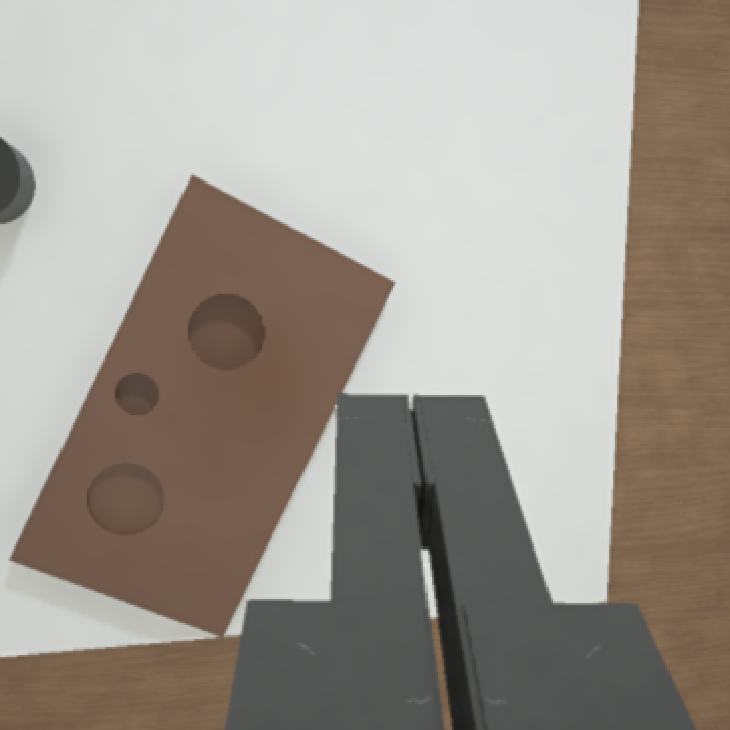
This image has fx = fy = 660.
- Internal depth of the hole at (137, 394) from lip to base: 7 millimeters
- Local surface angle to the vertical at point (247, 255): 90 deg
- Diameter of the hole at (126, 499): 32 millimeters
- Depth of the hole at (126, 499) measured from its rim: 4 millimeters
